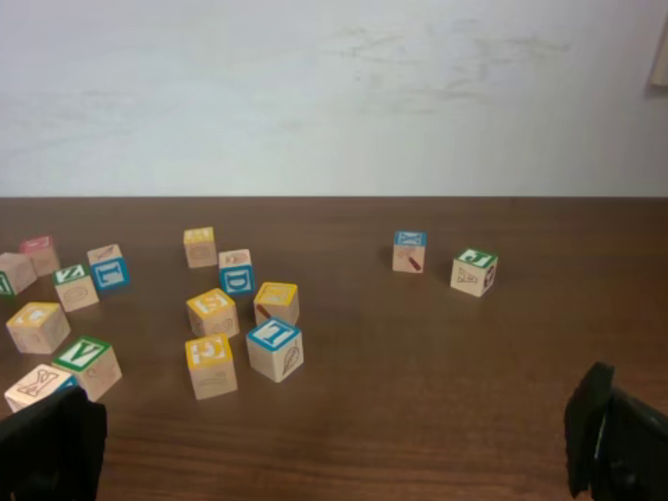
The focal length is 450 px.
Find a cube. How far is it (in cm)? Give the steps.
Location: (88, 361)
Edges: (72, 345), (111, 385)
Span in pixels = sqrt((111 - 72)**2 + (385 - 345)**2) = 56 px
Actual span ~ 4.0 cm
Depth = focal length * actual span / span in pixels = 450 * 4.0 / 56 = 32.1 cm
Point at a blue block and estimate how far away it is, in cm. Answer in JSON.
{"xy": [110, 273], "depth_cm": 44.3}
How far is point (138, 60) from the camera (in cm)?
56.3
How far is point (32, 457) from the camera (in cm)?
7.2
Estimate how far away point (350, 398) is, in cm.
31.4
